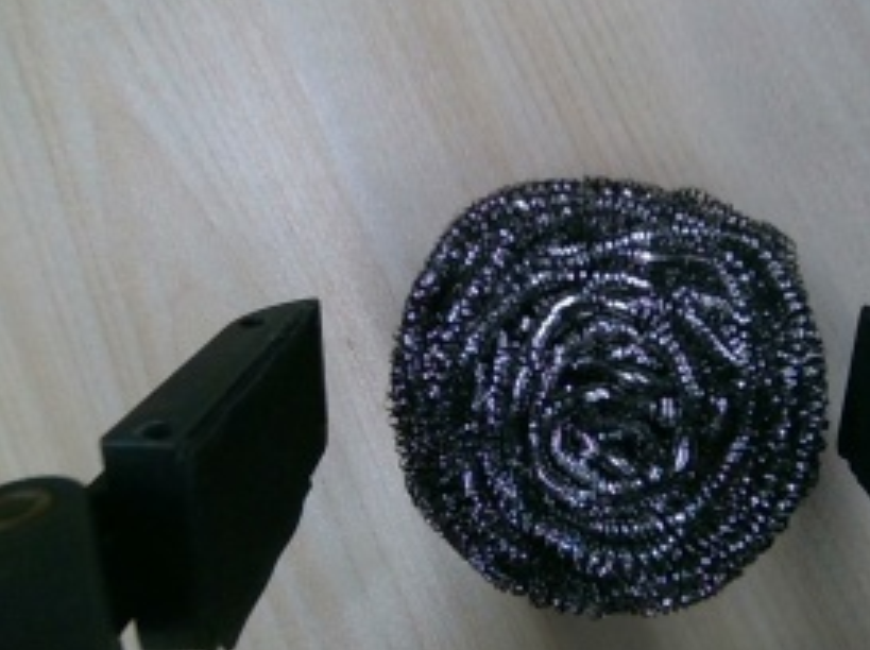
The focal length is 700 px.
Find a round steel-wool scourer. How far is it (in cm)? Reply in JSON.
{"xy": [607, 380], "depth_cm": 8.2}
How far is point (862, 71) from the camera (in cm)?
11.4
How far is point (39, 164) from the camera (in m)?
0.133
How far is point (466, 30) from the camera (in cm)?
12.2
